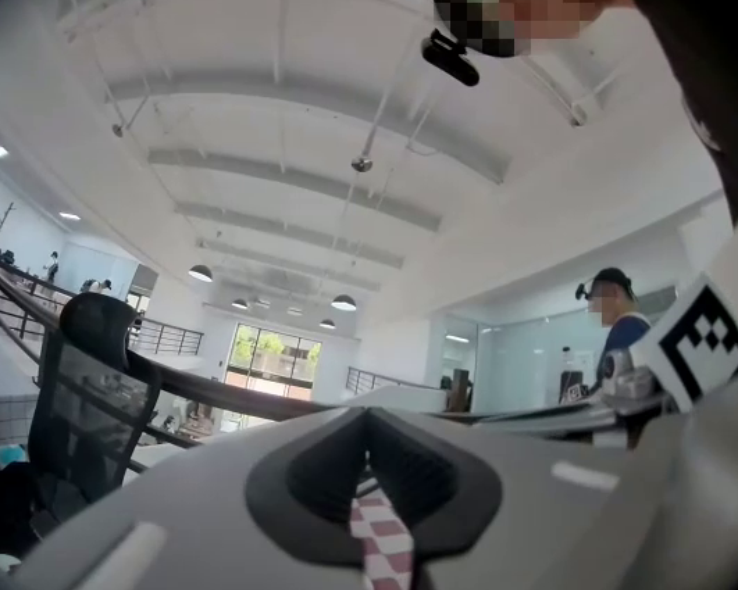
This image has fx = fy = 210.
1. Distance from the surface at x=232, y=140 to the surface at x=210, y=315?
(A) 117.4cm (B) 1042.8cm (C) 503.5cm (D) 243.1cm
C
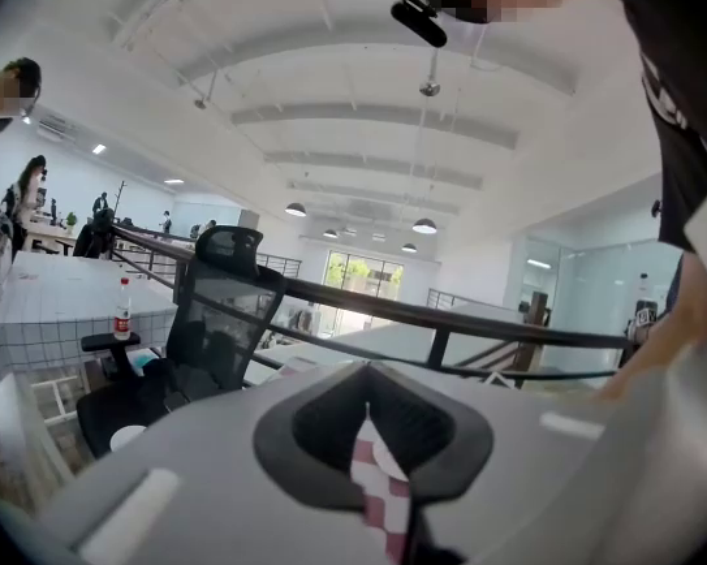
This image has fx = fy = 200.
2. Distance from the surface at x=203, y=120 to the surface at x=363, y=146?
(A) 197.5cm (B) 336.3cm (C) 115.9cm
B
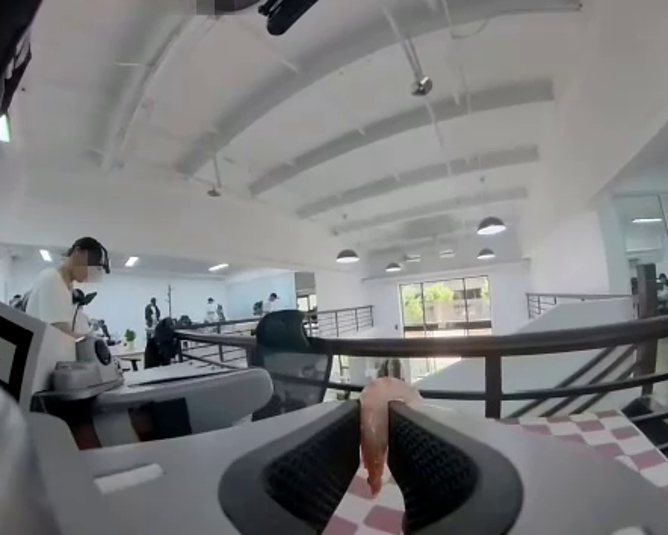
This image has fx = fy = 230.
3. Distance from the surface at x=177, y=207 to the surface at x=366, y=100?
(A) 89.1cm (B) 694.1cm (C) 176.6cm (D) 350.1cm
D
